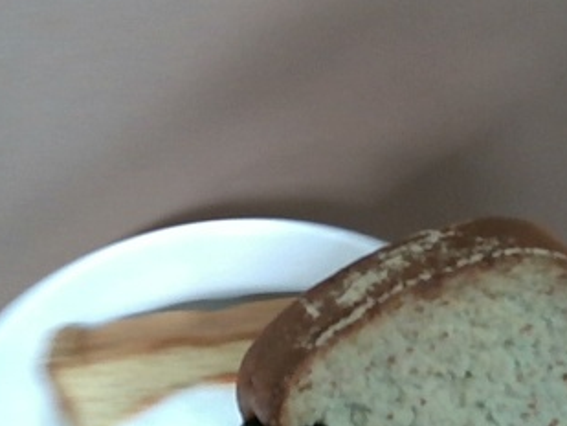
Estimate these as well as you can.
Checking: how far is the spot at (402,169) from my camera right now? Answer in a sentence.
The depth is 26.5 centimetres.
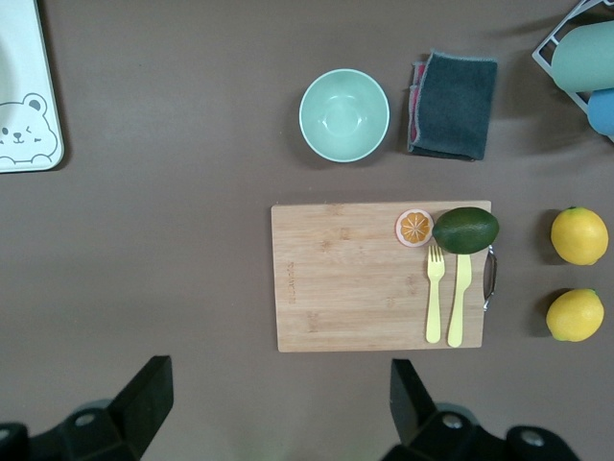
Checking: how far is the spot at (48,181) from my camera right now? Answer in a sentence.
The depth is 56.8 centimetres.
